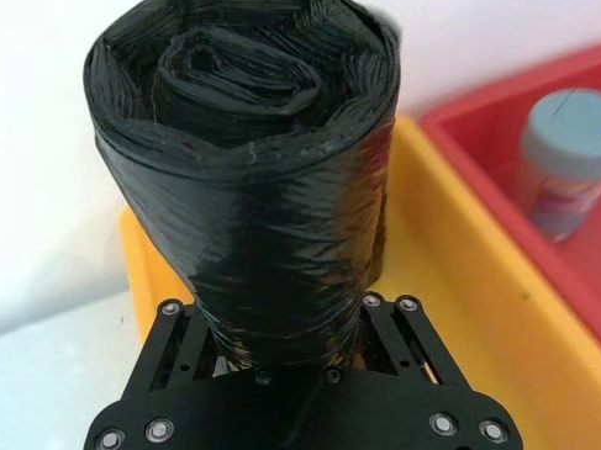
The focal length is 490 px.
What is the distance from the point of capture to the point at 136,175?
0.227ft

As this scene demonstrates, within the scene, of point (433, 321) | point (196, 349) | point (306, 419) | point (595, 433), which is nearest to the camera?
point (306, 419)

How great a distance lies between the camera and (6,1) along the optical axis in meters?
0.172

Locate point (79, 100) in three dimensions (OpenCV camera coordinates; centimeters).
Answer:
(-9.8, -5.6, 20.9)

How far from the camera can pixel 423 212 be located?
0.969 ft

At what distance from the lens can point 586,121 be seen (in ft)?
0.844

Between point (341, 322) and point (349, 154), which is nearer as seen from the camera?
point (349, 154)

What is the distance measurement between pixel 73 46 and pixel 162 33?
0.134 metres

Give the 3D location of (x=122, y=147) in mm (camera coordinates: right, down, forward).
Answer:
(-25, -11, 67)

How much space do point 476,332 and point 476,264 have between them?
0.049 meters

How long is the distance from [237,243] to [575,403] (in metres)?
0.202

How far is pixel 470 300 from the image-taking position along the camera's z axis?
0.277 m

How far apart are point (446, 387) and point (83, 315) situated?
0.269 metres

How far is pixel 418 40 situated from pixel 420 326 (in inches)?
7.26

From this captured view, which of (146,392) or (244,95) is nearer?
(244,95)

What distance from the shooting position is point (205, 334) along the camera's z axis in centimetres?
13.5

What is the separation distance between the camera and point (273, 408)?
0.334 ft

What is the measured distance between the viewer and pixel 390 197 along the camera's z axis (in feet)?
1.111

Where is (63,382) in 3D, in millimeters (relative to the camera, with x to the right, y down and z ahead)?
(-142, 95, 284)

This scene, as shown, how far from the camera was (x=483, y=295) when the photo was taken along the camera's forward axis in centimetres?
26.1

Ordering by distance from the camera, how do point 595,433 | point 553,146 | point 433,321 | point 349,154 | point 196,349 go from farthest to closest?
point 433,321, point 553,146, point 595,433, point 196,349, point 349,154

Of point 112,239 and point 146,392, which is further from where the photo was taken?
point 112,239

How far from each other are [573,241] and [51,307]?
0.336 metres
